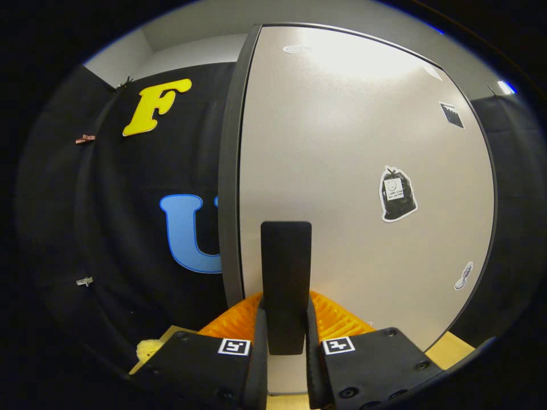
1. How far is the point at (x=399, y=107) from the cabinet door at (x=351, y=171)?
0.11 metres
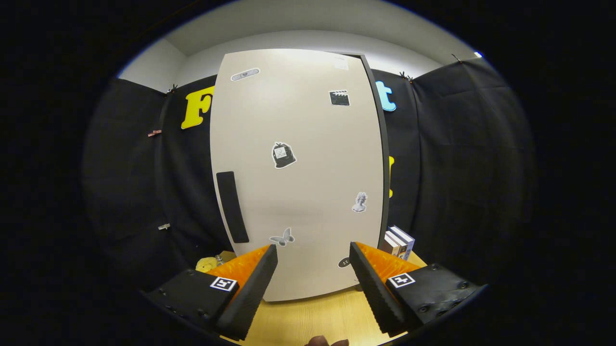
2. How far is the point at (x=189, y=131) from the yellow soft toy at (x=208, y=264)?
0.81 metres
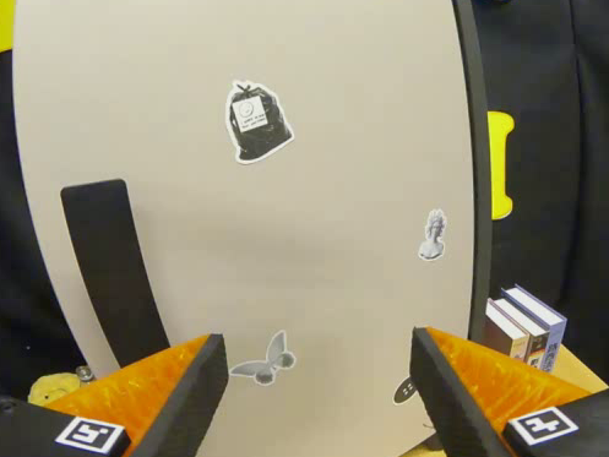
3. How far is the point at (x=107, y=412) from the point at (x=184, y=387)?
0.03 metres
